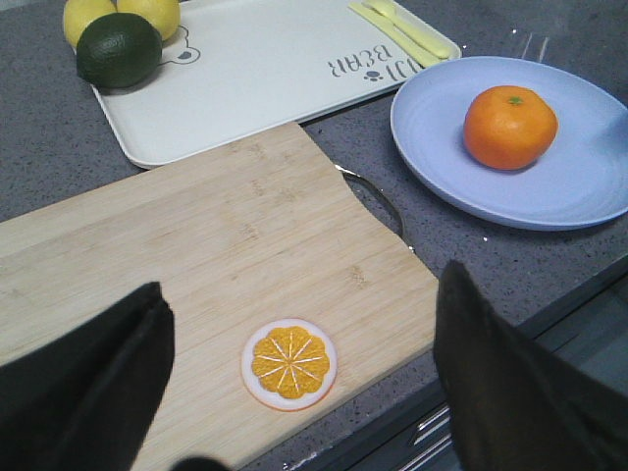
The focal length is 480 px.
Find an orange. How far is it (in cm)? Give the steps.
Pixel: (511, 125)
Edges: (477, 96), (538, 157)
Span in the image = √((538 − 477)² + (157 − 96)²) = 86 px
Physical span ≈ 7.2 cm
Depth = focal length × physical span / span in the image = 480 × 7.2 / 86 = 40.2 cm
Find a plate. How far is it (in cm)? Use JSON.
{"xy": [574, 188], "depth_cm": 41.5}
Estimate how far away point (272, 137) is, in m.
0.439
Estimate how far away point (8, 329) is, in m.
0.309
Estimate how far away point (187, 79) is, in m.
0.514
